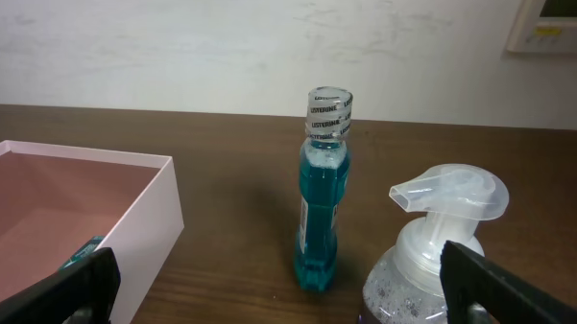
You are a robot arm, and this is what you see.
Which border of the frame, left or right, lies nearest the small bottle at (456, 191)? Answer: right
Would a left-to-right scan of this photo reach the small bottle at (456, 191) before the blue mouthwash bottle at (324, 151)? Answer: no
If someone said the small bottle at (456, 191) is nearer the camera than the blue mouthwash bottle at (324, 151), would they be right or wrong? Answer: right
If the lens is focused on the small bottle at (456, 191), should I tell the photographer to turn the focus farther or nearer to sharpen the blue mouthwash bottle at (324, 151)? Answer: farther
